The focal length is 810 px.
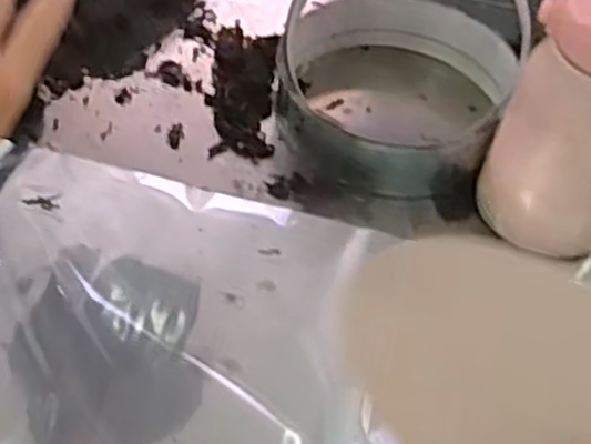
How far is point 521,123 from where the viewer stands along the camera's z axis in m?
0.618

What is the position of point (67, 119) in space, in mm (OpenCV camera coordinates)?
(-211, -94, 714)

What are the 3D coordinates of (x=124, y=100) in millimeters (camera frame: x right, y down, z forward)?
(-161, -114, 736)

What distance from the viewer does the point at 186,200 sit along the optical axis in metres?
0.659

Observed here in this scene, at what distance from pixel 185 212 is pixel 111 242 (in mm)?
65

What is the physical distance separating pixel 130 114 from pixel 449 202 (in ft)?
0.936

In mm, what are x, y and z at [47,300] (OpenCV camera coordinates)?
(-200, 63, 630)

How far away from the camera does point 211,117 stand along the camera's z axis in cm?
73.6

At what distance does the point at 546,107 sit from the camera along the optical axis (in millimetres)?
588

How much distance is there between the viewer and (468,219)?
0.701m

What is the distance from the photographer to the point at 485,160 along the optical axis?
26.79 inches

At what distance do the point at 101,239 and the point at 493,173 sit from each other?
31.0 centimetres

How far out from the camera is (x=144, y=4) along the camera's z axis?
427 mm

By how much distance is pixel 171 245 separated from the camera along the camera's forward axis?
64.2cm

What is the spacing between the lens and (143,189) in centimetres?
65.7

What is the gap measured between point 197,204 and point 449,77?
0.909 feet
